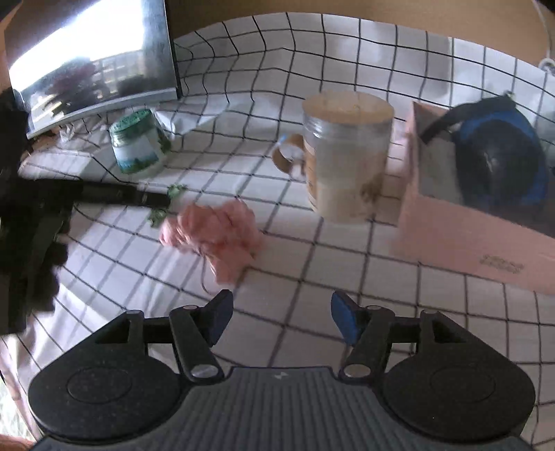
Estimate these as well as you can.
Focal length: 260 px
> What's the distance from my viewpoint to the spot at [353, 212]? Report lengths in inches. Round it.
Close to 9 inches.
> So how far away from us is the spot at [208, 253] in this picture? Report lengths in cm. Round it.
Around 19 centimetres.
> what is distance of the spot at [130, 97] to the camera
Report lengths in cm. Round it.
Around 30 centimetres.
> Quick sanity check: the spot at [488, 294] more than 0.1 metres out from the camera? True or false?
True.
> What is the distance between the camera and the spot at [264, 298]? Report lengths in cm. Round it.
Estimated at 19 centimetres.
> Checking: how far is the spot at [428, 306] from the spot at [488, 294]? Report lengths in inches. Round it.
They're about 3 inches apart.
